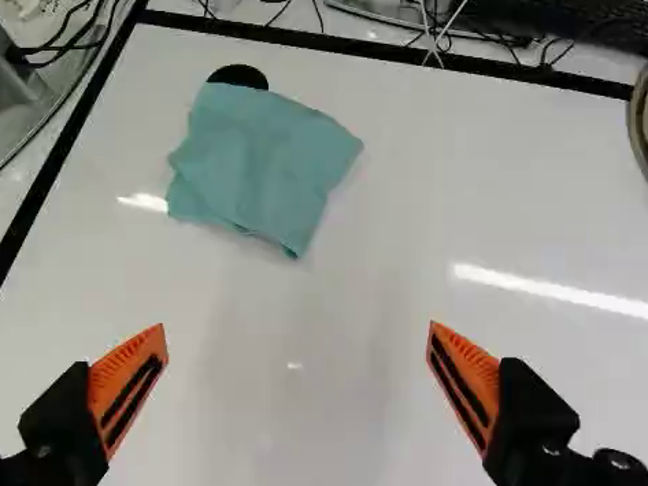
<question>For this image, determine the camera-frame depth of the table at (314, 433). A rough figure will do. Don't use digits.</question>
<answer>Three hundred eight millimetres</answer>
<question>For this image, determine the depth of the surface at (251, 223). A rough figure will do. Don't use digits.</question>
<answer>Three hundred fifty-six millimetres</answer>
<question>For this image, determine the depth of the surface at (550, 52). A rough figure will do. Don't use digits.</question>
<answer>Five hundred twenty-seven millimetres</answer>
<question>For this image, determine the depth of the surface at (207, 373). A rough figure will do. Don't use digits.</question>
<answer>Three hundred sixteen millimetres</answer>
